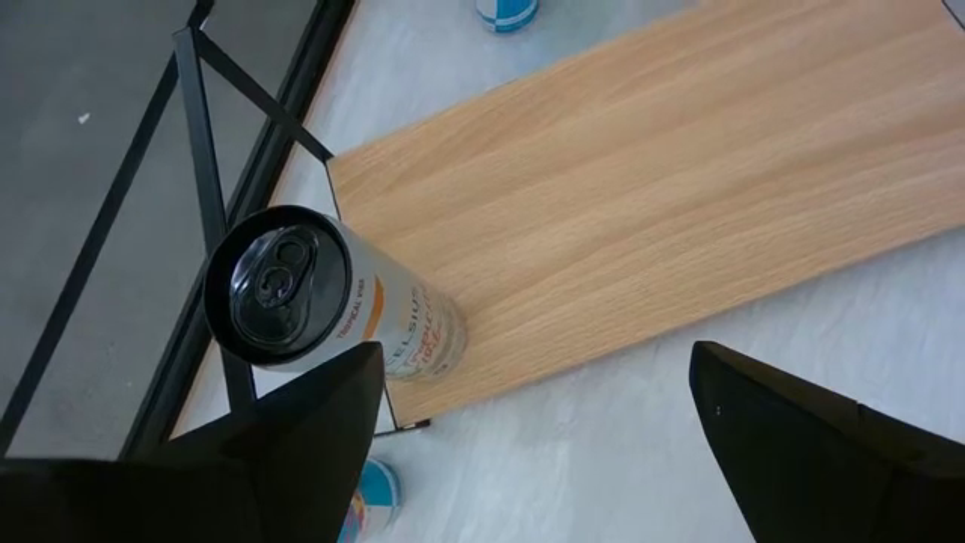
How much reach is still needed along the approach axis to get level with the slim white can at <340, 311>?
1: 7.0 centimeters
2: 4.6 centimeters
3: 10.7 centimeters
4: 3.0 centimeters
-> 2
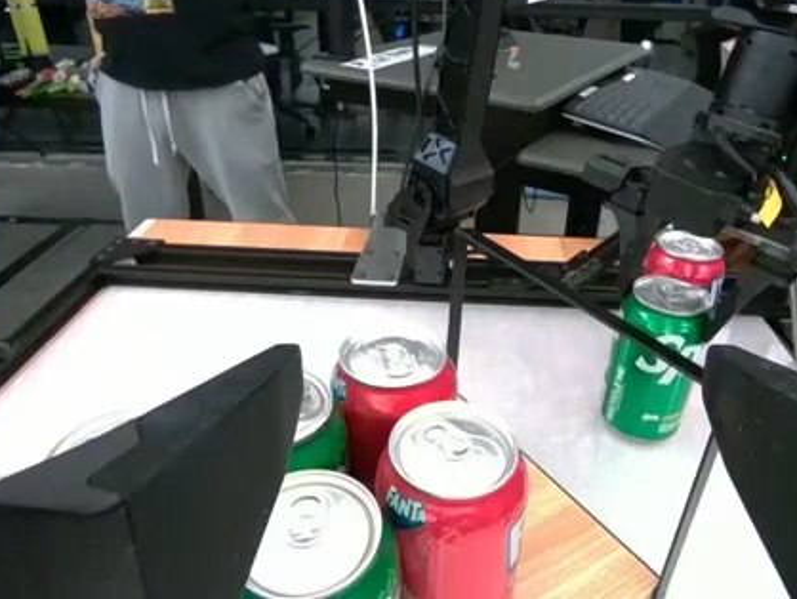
How much reach is still needed along the approach axis to get level with the red can at <687, 266>?
1: 51.0 centimeters
2: 13.3 centimeters
3: 32.6 centimeters
4: 20.8 centimeters
-> 3
